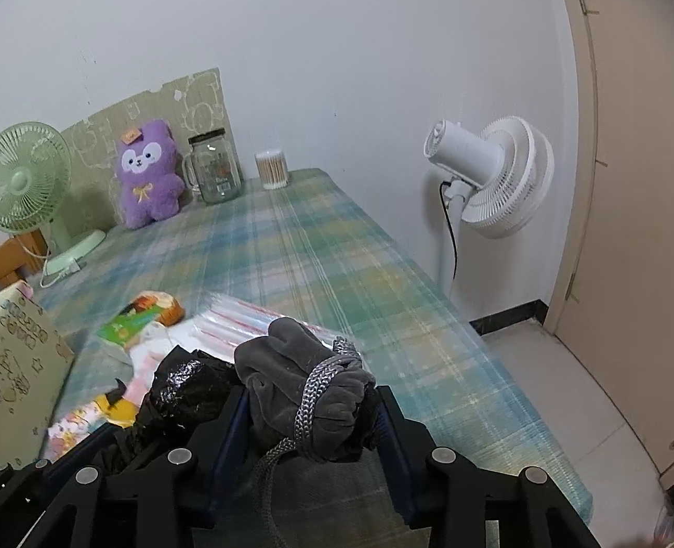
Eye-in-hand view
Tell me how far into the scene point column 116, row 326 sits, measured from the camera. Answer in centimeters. 22.4 cm.
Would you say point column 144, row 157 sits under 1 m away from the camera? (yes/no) Yes.
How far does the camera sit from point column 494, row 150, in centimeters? 57.2 cm.
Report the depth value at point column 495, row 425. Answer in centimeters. 14.5 cm.
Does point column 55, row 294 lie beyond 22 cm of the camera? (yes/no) Yes.
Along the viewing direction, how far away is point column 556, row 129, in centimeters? 77.4 cm.
